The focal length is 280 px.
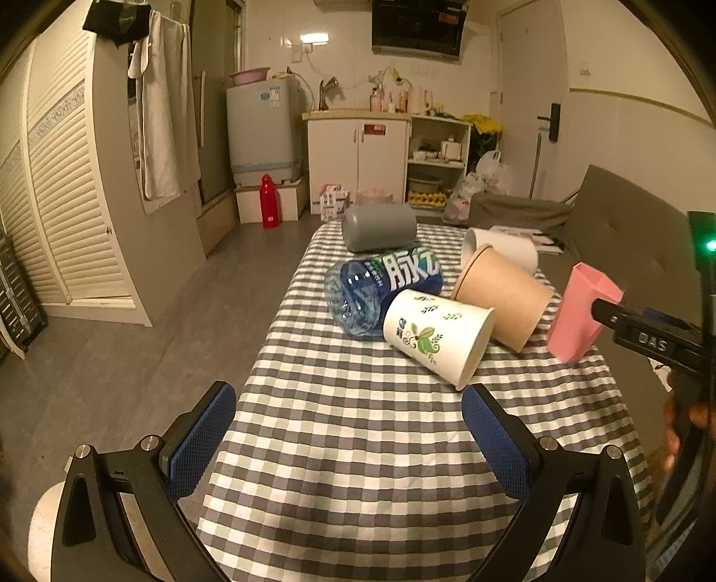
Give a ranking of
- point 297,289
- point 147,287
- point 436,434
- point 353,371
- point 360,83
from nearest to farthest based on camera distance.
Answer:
point 436,434 < point 353,371 < point 297,289 < point 147,287 < point 360,83

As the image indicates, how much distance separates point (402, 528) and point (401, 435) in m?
0.07

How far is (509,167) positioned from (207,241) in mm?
2221

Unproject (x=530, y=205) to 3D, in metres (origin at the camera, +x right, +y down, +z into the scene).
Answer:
(0.861, -0.476, 1.021)

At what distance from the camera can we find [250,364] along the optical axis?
2.908 feet

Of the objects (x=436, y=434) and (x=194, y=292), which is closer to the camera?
(x=436, y=434)

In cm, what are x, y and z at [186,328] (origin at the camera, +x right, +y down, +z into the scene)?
(-68.0, 9.2, 101.6)

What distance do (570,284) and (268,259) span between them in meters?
1.45

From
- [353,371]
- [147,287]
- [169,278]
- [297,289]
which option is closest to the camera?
[353,371]

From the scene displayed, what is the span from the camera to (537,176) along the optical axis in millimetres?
1322

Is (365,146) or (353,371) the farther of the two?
(365,146)

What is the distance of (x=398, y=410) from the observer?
20.3cm

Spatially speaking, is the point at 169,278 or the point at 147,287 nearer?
the point at 147,287

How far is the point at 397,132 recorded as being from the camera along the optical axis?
164.2 centimetres

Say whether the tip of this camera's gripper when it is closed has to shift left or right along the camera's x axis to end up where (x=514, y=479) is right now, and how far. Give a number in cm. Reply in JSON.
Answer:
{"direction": "right", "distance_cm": 5.1}

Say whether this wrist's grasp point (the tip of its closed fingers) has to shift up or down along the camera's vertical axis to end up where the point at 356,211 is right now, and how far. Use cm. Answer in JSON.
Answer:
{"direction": "up", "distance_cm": 17.3}

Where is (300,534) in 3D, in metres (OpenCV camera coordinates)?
(-0.029, 0.140, 0.124)

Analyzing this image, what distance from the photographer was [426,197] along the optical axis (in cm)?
197.5

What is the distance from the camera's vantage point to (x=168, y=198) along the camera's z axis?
1031 mm

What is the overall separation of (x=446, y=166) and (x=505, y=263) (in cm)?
200.1

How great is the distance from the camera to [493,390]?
213 millimetres

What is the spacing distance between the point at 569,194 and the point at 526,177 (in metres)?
0.48

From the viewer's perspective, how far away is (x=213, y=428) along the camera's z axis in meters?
0.08

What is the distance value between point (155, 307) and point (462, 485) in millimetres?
1314

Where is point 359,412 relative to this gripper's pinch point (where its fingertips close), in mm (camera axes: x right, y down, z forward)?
(9, 47, 71)

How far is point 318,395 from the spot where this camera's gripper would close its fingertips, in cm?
9.5

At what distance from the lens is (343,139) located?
168.8cm
